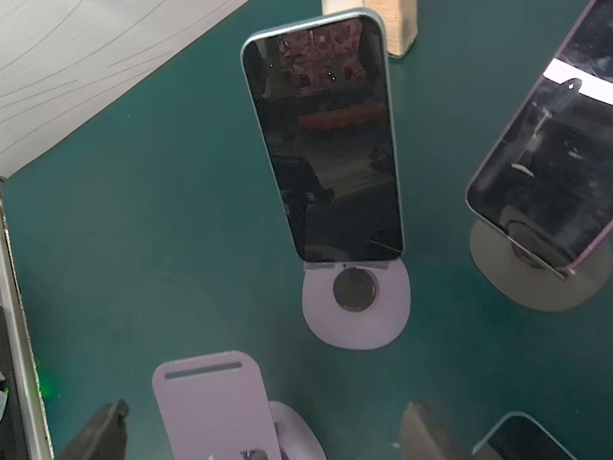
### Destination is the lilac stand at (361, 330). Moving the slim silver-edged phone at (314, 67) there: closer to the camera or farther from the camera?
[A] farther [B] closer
[A] farther

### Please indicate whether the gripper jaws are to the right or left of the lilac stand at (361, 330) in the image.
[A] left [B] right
[A] left

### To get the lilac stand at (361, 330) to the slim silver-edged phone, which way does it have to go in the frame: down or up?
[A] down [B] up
[B] up

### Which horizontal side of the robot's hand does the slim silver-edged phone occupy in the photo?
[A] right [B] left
[A] right

